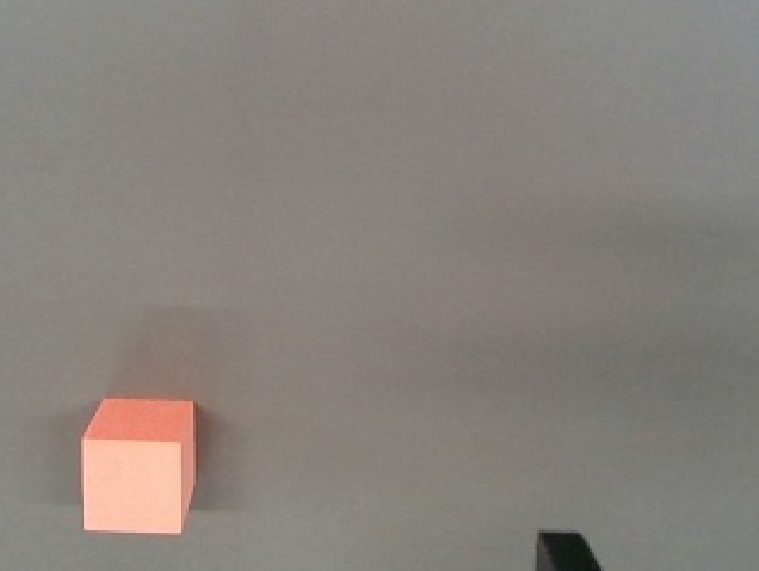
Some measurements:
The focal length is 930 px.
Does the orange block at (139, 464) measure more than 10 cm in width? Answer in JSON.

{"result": false}

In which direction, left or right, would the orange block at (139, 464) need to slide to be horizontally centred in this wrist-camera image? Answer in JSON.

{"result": "right"}

